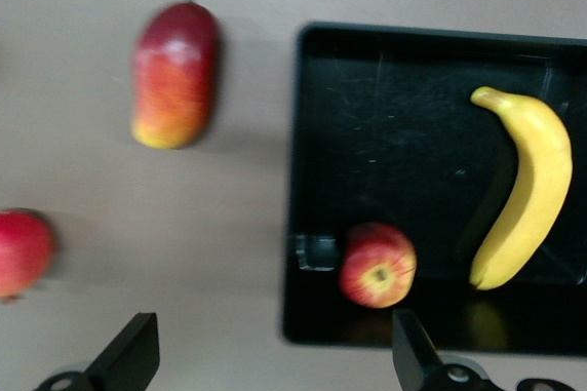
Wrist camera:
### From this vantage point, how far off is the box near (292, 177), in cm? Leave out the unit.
28.5

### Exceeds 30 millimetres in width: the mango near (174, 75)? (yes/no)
yes

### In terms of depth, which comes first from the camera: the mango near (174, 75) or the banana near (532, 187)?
mango

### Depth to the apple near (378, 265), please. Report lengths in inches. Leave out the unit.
13.2

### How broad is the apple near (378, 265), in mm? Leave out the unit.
61

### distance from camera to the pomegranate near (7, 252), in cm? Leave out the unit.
33.6

